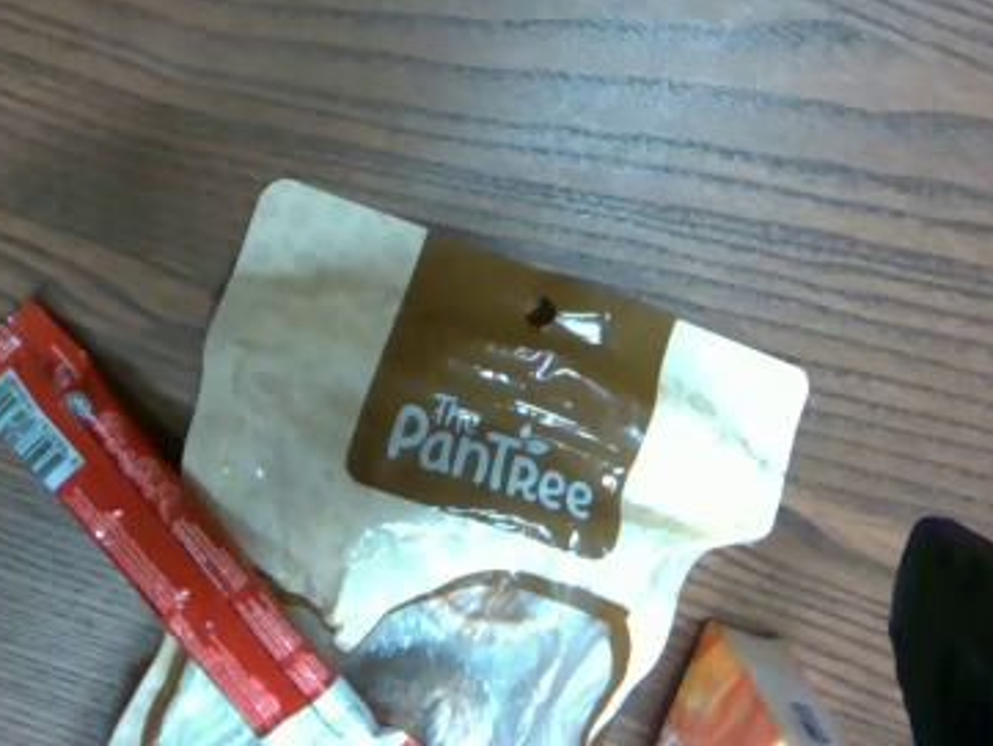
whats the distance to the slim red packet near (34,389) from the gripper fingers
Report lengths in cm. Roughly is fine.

about 17 centimeters

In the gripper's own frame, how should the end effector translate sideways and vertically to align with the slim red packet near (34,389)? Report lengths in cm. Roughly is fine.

left by 10 centimeters / down by 6 centimeters

